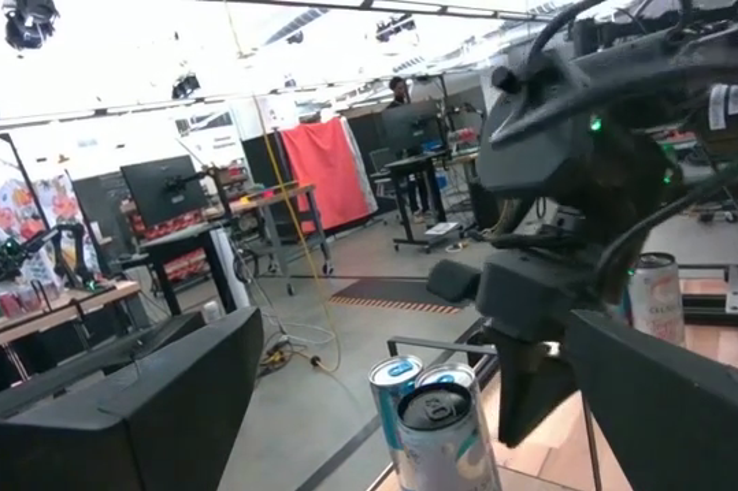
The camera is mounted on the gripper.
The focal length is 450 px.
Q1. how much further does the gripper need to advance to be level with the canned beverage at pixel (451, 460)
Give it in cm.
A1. 18.9

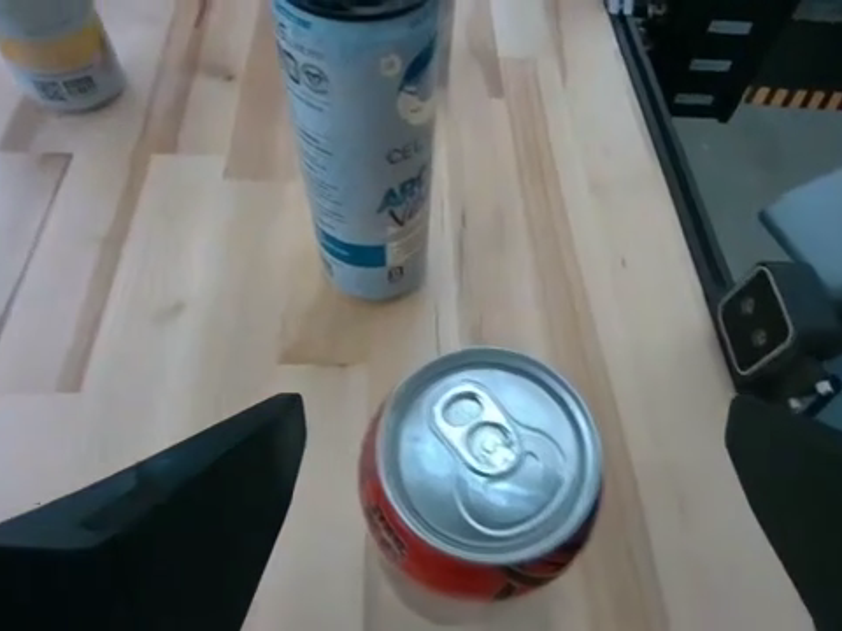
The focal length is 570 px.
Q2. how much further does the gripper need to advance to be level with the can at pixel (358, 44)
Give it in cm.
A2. 9.9

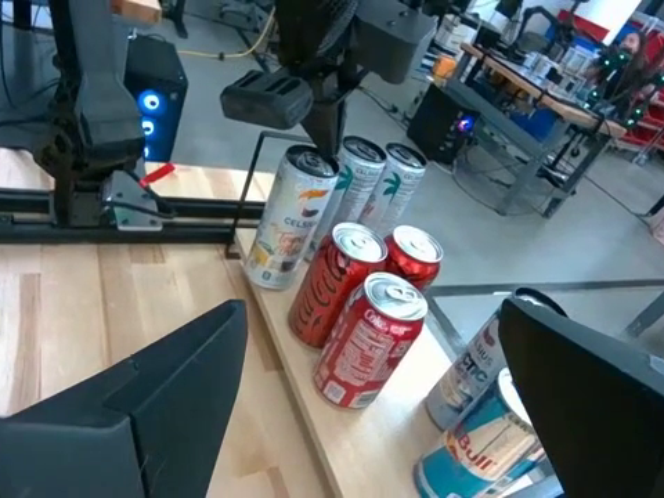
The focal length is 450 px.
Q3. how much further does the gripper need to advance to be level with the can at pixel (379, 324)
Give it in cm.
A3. 21.4

